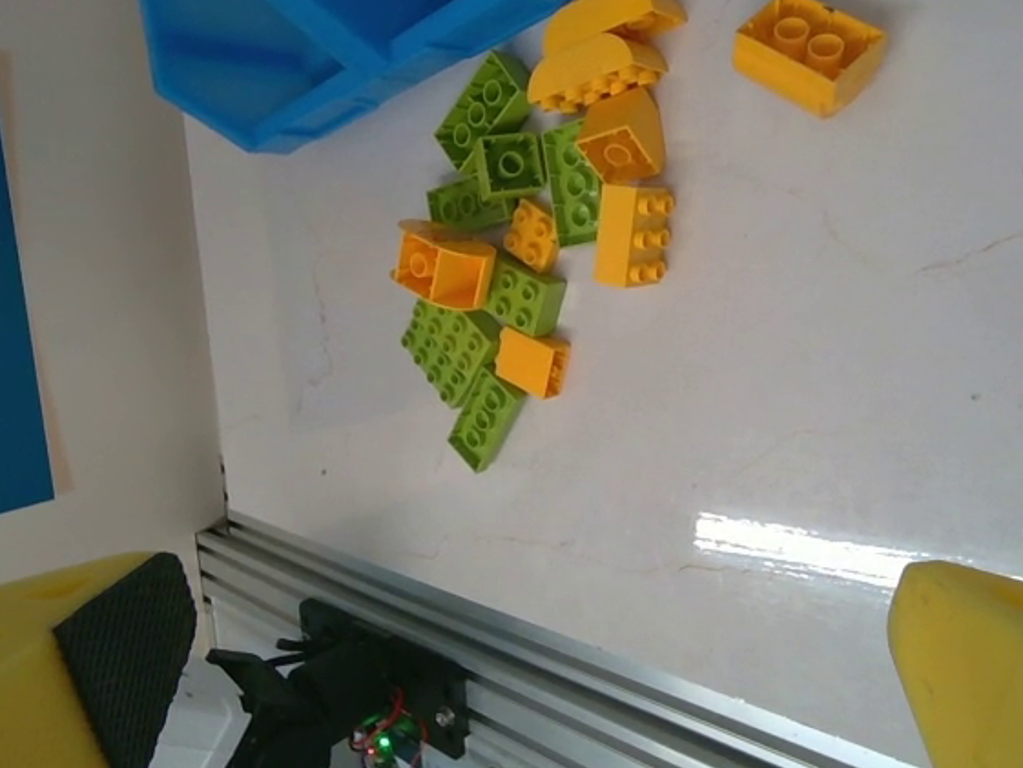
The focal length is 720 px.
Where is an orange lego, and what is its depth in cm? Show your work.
Pixel: (622, 137)
Endpoints: (607, 98), (636, 177)
Span in pixels = √((636 − 607)² + (177 − 98)²) = 84 px
Actual span ≈ 4.0 cm
Depth = focal length × actual span / span in pixels = 720 × 4.0 / 84 = 34.3 cm
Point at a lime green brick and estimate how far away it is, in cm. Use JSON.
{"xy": [491, 407], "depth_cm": 43.9}
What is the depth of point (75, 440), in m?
0.679
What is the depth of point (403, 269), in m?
0.402
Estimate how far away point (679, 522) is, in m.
0.373
